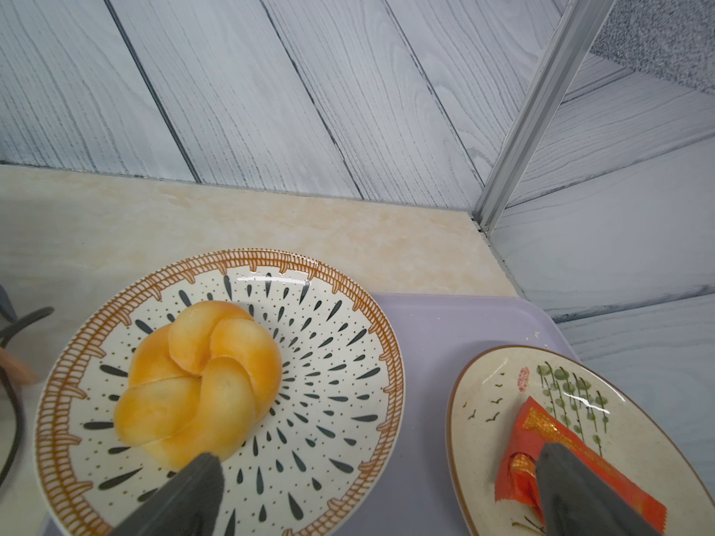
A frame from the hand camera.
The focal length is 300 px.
farther target (the point at (657, 152), the patterned plate located at (338, 352))	the point at (657, 152)
distance from the bun located at (199, 380) to the patterned plate located at (338, 352)	95 mm
range the point at (48, 124) to the red packet located at (523, 446)	545 mm
